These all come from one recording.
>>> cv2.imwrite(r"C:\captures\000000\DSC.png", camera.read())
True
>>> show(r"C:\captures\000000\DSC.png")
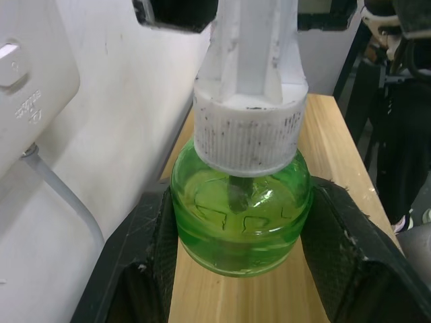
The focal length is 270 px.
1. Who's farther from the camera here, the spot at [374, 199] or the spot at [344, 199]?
spot at [374, 199]
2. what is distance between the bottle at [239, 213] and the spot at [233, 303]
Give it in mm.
225
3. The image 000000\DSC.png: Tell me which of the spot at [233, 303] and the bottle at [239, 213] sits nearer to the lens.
bottle at [239, 213]
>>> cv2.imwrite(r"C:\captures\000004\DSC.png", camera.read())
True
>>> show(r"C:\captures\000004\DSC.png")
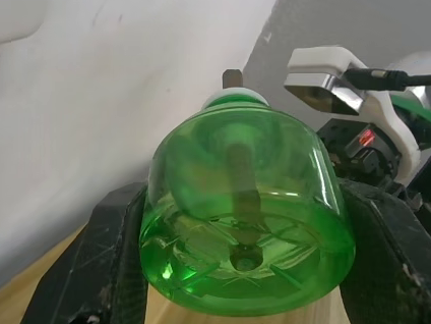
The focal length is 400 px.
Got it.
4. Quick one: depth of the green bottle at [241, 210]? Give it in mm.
73
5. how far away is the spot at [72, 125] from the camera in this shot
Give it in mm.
291
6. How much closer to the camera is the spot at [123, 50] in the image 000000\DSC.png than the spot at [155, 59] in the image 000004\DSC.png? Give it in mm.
109
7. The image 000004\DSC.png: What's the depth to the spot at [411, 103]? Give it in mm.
268
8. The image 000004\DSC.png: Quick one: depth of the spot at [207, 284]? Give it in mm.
85
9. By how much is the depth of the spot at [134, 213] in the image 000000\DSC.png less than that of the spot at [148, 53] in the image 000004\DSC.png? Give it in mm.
273
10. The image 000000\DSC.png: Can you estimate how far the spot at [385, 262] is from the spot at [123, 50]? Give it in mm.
263
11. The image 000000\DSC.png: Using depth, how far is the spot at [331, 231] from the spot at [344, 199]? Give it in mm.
10
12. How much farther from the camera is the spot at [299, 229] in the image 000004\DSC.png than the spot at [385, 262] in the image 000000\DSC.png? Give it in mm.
21
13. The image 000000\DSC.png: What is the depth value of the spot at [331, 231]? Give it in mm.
67
